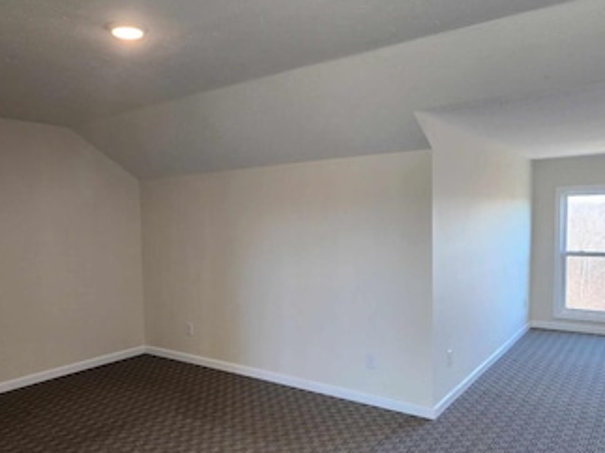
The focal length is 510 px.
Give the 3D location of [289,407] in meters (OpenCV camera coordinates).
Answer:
(-0.11, 1.37, 3.79)

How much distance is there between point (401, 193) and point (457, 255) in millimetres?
768

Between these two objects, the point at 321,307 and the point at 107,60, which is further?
the point at 321,307

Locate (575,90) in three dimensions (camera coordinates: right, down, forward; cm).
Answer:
(148, -74, 298)

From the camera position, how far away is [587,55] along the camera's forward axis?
253 cm

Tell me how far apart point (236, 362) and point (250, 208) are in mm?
1435

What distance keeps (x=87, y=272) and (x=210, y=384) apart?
5.40 ft

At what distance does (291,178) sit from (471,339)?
2033mm

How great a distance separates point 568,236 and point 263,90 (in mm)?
4795

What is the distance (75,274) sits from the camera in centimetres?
462

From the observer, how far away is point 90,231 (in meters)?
4.78

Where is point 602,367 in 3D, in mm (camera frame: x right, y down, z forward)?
(2696, 1298, 4815)

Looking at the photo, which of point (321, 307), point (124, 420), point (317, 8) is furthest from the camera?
point (321, 307)

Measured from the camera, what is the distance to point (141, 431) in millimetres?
3286

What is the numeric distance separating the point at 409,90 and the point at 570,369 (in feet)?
10.6

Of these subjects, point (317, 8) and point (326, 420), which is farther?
point (326, 420)

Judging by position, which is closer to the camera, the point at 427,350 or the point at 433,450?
the point at 433,450

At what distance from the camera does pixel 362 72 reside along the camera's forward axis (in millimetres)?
2940

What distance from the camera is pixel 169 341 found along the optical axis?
513 cm

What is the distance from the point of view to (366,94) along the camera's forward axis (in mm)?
3138

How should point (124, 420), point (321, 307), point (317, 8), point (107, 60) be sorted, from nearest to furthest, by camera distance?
point (317, 8)
point (107, 60)
point (124, 420)
point (321, 307)

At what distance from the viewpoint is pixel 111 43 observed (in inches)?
97.3

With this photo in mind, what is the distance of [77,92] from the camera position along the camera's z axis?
3.33 metres
